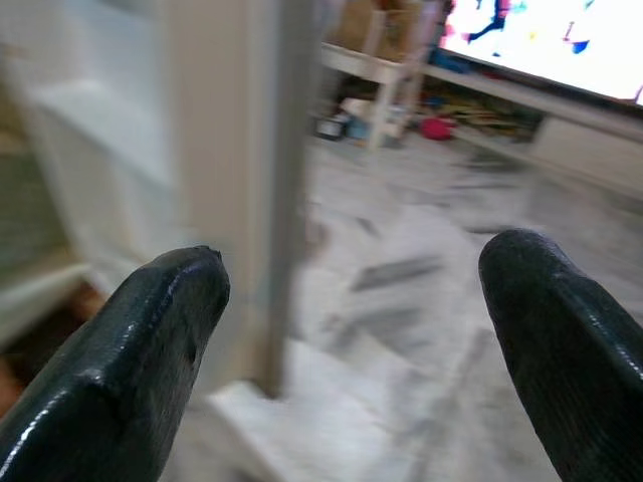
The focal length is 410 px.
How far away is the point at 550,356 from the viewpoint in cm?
7.3

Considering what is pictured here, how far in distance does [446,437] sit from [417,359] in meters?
0.190

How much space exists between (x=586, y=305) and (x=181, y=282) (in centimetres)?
7.1

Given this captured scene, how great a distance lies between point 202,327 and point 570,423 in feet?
0.233

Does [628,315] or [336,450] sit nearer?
[628,315]

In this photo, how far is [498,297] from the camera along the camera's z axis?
3.60 inches

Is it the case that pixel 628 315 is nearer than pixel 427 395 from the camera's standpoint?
Yes

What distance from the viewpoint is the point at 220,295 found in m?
0.098

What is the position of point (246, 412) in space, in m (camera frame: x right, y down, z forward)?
(-0.160, 0.373, 0.875)

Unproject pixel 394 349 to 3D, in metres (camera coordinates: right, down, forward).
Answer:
(0.187, 0.283, 1.036)

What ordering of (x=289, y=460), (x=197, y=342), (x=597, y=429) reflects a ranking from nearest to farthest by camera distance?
1. (x=597, y=429)
2. (x=197, y=342)
3. (x=289, y=460)

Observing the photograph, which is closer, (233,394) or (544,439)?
(544,439)

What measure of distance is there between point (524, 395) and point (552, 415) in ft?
0.034

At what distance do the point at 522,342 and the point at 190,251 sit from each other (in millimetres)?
72

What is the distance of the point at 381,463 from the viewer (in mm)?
834

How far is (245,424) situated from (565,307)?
2.945 ft

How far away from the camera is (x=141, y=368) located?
0.200 feet

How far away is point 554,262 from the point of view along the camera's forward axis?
80 mm

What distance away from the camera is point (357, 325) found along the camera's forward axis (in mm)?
1078

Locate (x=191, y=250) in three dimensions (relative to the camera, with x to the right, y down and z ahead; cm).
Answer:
(-2.9, 0.3, 9.1)

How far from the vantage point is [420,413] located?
0.918 meters

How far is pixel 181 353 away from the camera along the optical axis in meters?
0.076

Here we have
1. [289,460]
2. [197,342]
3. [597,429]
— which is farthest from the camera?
[289,460]
